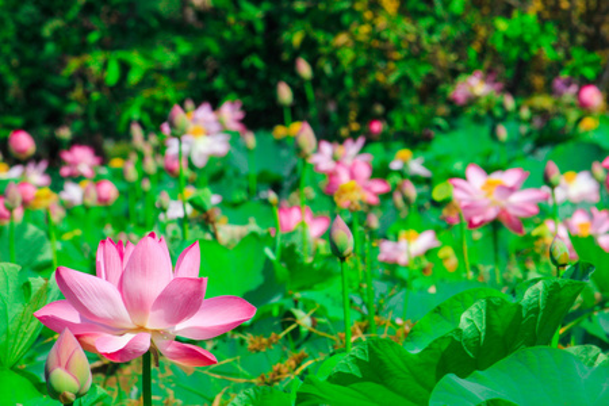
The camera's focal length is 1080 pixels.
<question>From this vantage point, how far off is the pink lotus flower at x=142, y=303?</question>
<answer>1046 millimeters</answer>
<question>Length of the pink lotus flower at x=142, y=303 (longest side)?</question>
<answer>210 millimeters</answer>
